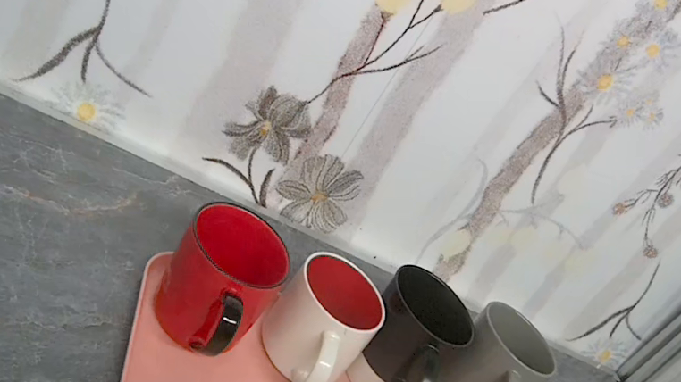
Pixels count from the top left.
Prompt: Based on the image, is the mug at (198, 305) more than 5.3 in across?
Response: No.

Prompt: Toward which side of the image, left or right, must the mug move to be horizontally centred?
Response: Right.

